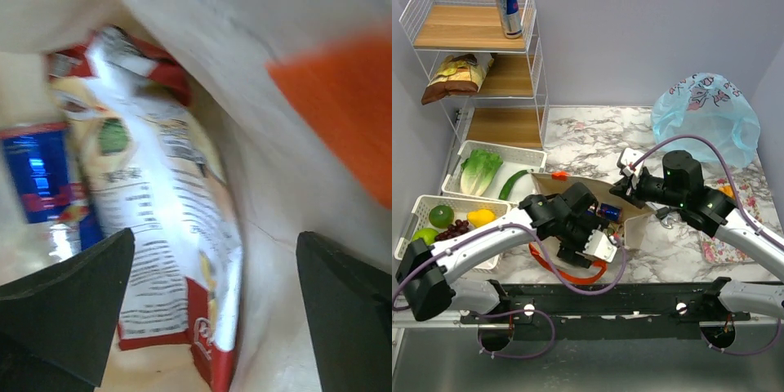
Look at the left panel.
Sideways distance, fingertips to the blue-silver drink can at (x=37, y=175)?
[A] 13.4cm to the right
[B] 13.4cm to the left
[B] 13.4cm to the left
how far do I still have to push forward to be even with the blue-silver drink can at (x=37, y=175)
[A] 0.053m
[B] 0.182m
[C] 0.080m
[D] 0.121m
[C] 0.080m
